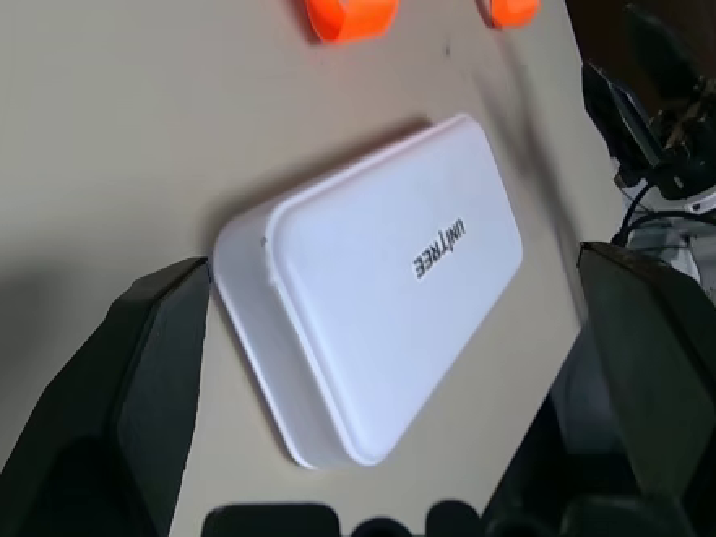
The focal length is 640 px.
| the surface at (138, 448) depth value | 8.1 centimetres |
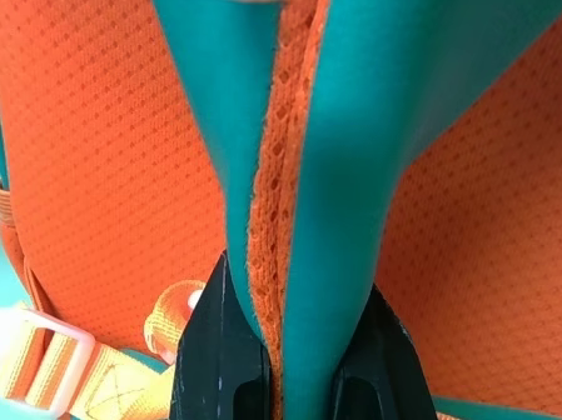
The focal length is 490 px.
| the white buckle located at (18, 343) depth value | 15.5 centimetres |
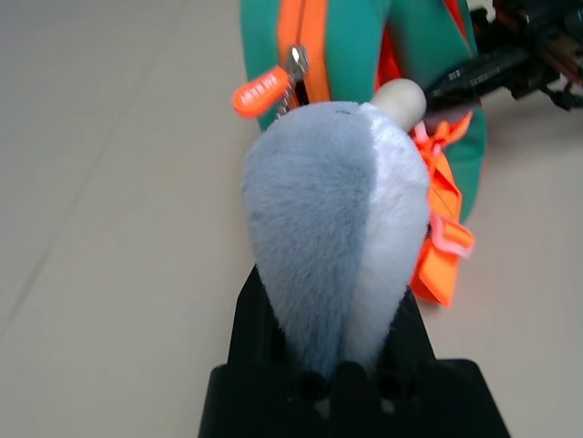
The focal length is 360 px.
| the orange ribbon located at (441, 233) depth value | 25.5 centimetres |
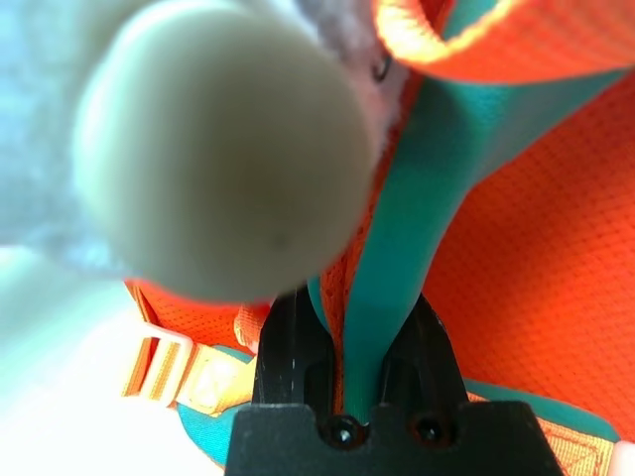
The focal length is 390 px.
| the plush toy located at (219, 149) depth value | 4.9 centimetres |
